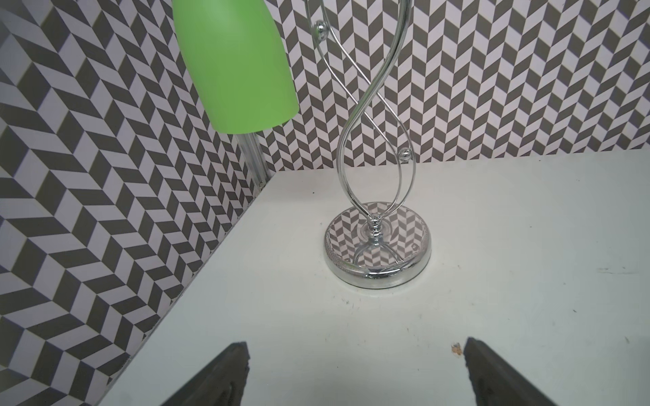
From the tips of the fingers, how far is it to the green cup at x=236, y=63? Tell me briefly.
Measured from the fingertips, the green cup at x=236, y=63 is 19.1 centimeters away.

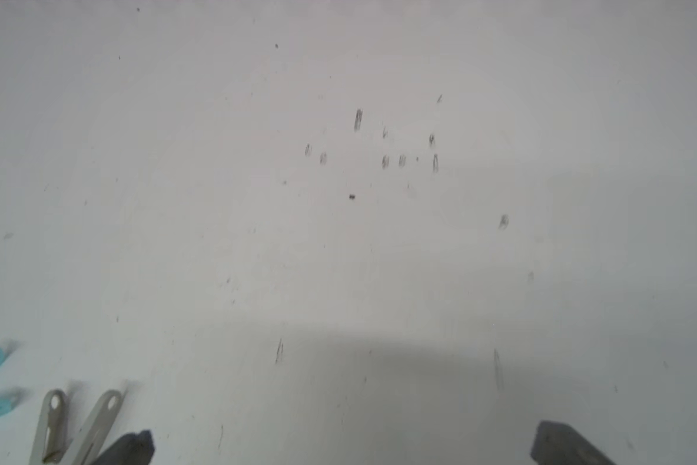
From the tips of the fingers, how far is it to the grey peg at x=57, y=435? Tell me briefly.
Measured from the fingertips, the grey peg at x=57, y=435 is 14.0 centimeters away.

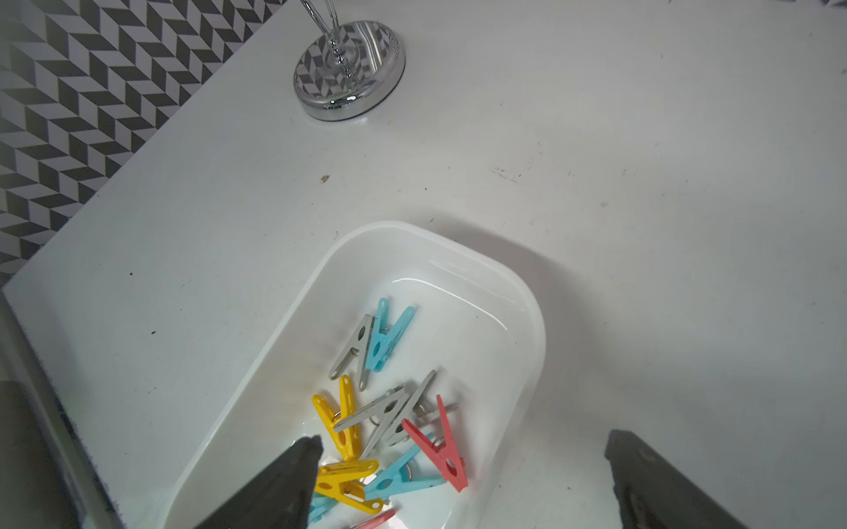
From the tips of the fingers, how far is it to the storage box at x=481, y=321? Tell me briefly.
Measured from the fingertips, the storage box at x=481, y=321 is 14.2 centimeters away.

